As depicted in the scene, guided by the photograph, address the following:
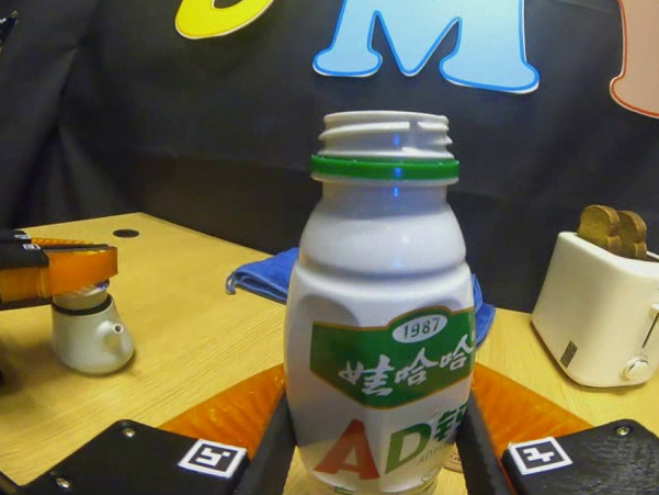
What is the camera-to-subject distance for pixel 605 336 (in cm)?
25.3

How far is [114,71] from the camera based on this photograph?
62.6 centimetres

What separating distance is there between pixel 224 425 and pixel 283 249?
1.757 ft

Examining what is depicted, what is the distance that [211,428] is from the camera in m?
0.093

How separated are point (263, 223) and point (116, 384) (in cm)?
42.5

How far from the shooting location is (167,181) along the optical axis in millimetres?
683

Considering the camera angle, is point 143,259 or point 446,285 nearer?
point 446,285

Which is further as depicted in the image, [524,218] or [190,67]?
[190,67]

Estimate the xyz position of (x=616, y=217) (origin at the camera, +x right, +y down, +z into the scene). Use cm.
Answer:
(32.4, -2.9, 29.7)

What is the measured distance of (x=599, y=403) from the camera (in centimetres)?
25.2

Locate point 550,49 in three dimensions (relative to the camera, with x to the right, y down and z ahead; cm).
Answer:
(32.3, -32.8, 36.0)

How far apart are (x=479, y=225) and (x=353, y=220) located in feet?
1.494

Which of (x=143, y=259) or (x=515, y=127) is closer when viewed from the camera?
(x=515, y=127)

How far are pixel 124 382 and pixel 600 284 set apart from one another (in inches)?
18.22

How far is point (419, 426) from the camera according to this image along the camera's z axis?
90 mm

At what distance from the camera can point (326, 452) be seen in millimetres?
100

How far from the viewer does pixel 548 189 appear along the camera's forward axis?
1.414ft
